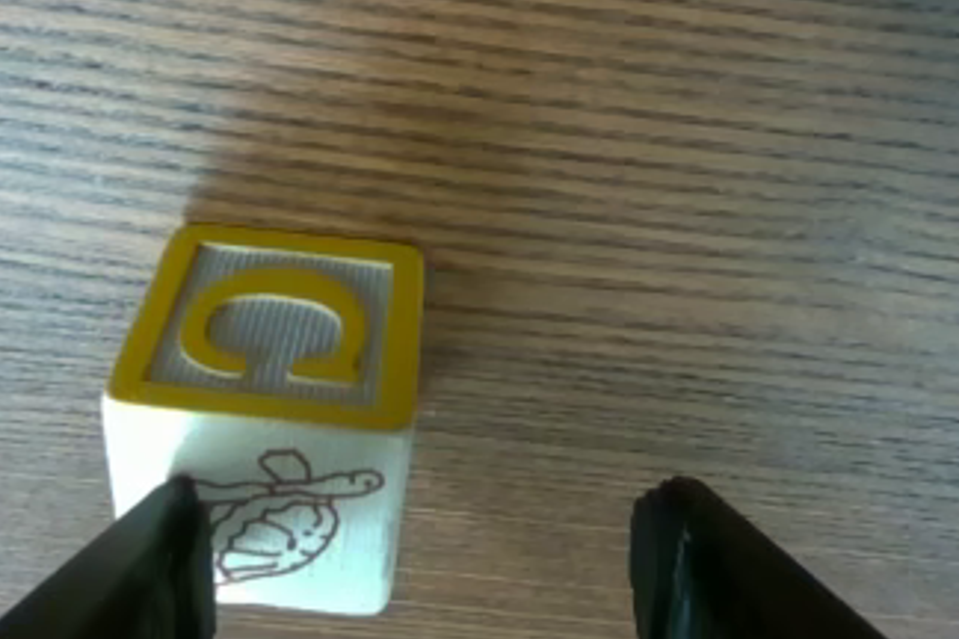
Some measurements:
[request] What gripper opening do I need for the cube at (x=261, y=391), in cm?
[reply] 2.9
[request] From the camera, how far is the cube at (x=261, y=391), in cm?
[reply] 9.2
